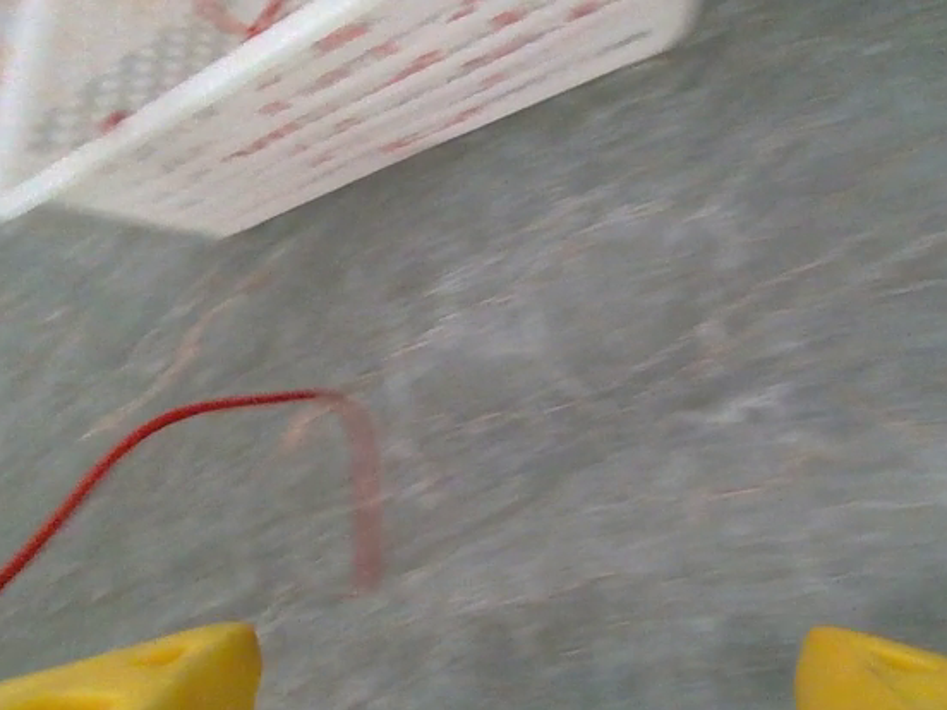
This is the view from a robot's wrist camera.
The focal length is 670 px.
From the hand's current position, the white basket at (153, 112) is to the left.
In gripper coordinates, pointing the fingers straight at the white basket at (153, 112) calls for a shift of 13.2 cm to the left and 6.3 cm up.
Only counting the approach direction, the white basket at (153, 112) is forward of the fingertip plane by 18.6 cm.
